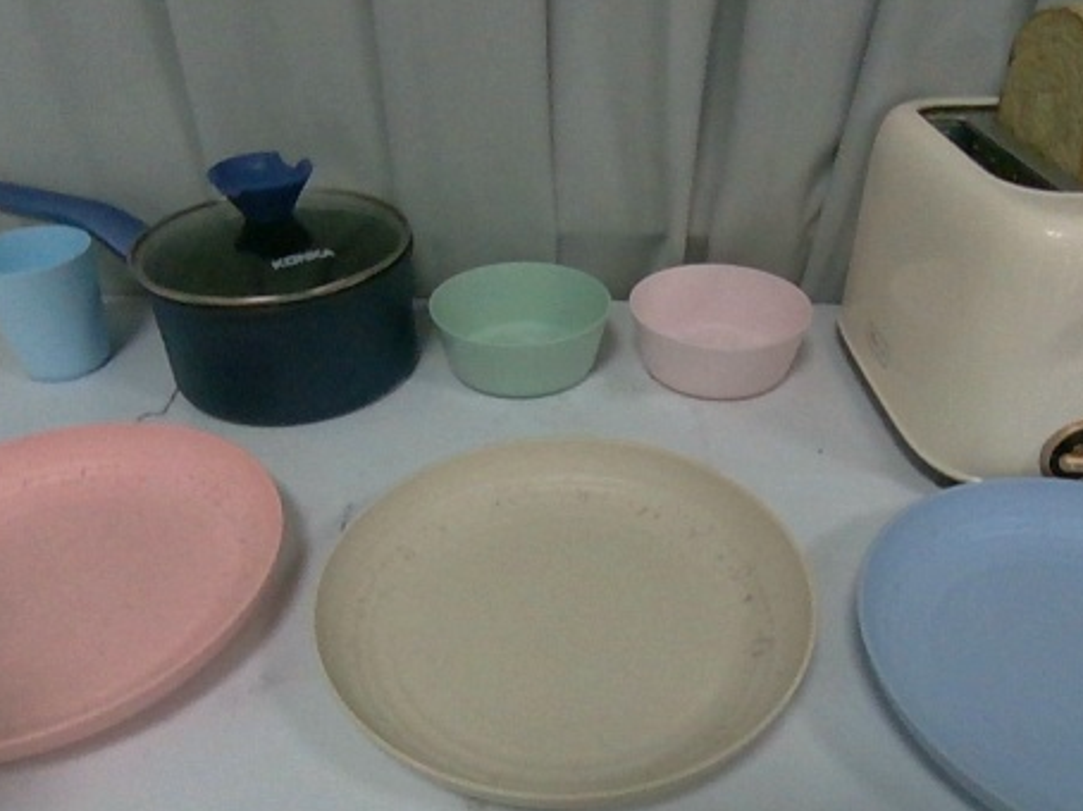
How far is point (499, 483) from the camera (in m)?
0.503
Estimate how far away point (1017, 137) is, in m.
0.546
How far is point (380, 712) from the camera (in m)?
0.383
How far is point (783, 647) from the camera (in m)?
0.407
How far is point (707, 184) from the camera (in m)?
0.640
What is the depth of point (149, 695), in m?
0.381
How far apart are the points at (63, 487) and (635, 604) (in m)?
0.318
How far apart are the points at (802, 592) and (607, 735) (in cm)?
11.3
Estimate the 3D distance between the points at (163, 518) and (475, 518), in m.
0.164
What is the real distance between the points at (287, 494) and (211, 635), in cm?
9.3
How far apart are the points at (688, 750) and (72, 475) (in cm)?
36.7
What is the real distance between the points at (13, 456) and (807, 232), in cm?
51.7
